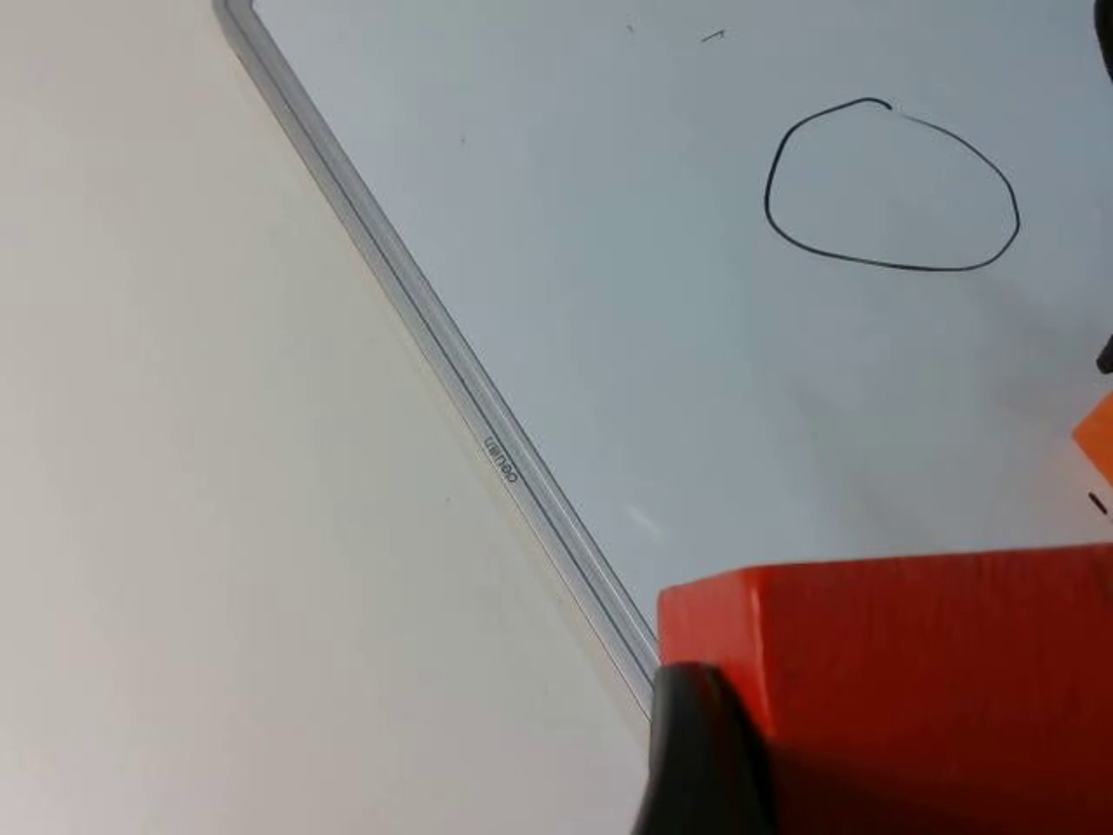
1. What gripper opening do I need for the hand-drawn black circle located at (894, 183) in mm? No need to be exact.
108
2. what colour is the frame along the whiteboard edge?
Silver-grey
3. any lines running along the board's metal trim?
Yes, a thin dark line runs lengthwise along the trim, parallel to its edges.
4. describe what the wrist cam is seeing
A whiteboard with a metal frame sits at an angle against a plain off-white surface, with a rough loop drawn on it in dark marker. A large blocky red object with a dark part beside it fills the lower right, probably part of the gripper. A bit of something orange and a few dark marks or pieces show at the right edge.
